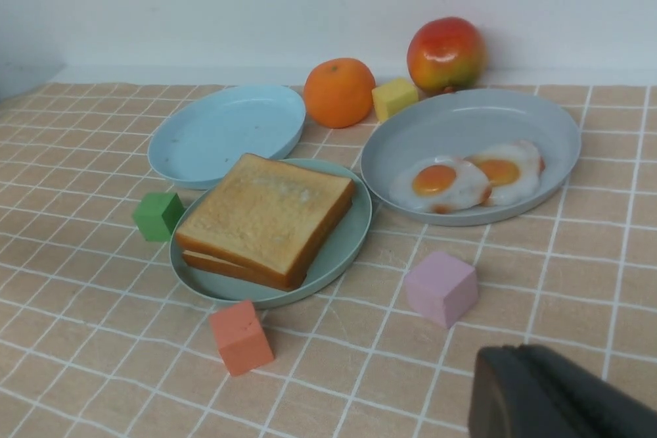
**Question:** Which side should I shove the pink block at 441,285 from, left or right, so it slides out of the frame across the closer side edge?
**Answer:** left

**Question:** If the photo were flipped upside down, which of the green block at 158,211 or the pink block at 441,285 would end up nearer the top edge?
**Answer:** the pink block

**Question:** Pushing it toward the image centre, which direction does the green block at 158,211 go: left or right?
**Answer:** right

**Question:** On a mirror-reversed display of this view, which side of the pink block at 441,285 would the green block at 158,211 show up on, left or right?
**Answer:** right

